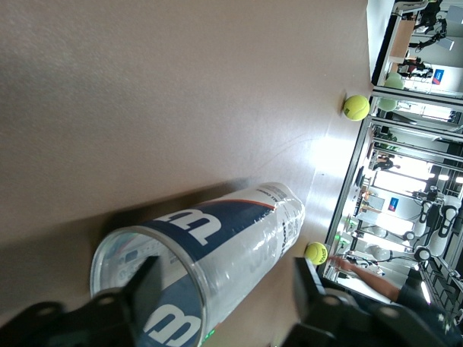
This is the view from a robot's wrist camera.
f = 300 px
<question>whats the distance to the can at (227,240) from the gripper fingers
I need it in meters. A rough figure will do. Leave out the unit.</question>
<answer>0.02</answer>
